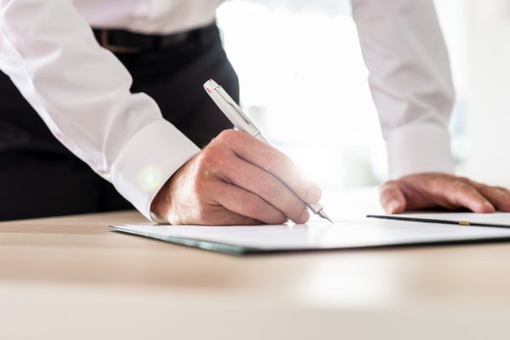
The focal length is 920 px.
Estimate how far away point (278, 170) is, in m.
0.605
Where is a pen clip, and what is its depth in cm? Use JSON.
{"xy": [234, 106], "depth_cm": 66.0}
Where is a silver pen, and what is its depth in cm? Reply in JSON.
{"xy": [245, 125], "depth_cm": 66.1}
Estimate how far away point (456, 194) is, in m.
0.737
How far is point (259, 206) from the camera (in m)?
0.606
